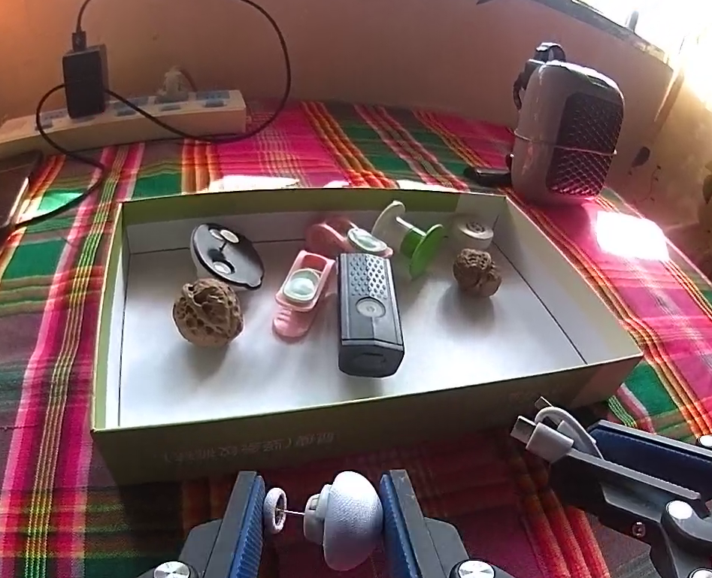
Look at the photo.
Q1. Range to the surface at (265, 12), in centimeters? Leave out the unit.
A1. 43.8

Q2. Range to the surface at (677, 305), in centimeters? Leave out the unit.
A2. 32.5

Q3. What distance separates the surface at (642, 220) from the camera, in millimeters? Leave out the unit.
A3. 457

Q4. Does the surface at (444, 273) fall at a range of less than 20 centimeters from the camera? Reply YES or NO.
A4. NO.

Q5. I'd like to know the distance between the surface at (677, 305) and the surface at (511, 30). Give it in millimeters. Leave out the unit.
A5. 409

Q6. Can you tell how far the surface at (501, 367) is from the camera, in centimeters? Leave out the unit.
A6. 22.3

